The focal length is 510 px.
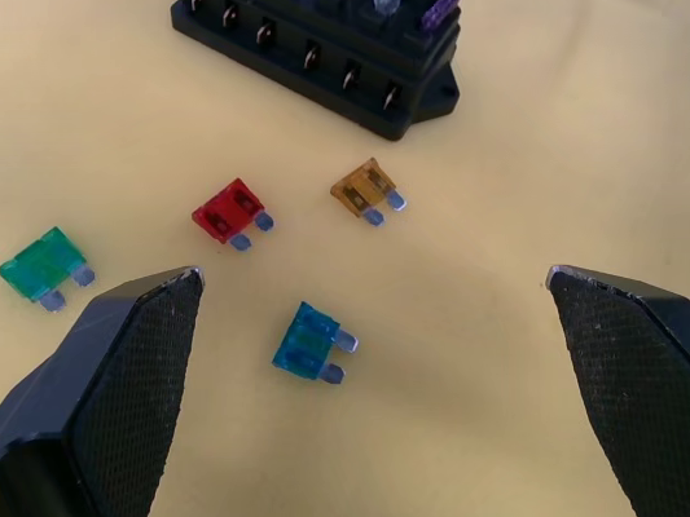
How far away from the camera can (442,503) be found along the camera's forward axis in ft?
0.405

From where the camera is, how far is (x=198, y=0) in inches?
7.04

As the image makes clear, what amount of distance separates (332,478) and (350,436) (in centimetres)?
1.1

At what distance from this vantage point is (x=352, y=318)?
14.6 cm

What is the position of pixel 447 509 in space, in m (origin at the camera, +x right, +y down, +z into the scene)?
(0.024, 0.060, 0.123)

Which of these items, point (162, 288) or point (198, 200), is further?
point (198, 200)

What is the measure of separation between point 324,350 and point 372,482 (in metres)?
0.034

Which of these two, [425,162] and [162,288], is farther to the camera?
[425,162]

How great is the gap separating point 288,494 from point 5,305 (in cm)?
8.8

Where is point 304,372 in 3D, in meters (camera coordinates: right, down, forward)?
(-0.010, 0.030, 0.132)

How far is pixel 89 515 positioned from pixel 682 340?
0.079m

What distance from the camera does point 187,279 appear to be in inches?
3.80

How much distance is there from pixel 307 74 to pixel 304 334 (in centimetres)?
9.4

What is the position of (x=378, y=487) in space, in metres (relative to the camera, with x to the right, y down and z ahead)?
(0.008, 0.056, 0.125)

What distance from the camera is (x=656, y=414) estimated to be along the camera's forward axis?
0.072 meters

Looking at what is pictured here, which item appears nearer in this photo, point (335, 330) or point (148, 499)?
point (148, 499)

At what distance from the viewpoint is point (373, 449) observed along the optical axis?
0.424ft

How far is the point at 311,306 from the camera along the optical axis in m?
0.141

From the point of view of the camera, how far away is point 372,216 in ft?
0.537

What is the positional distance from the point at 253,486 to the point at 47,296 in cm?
7.3

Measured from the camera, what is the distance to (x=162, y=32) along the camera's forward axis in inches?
7.28
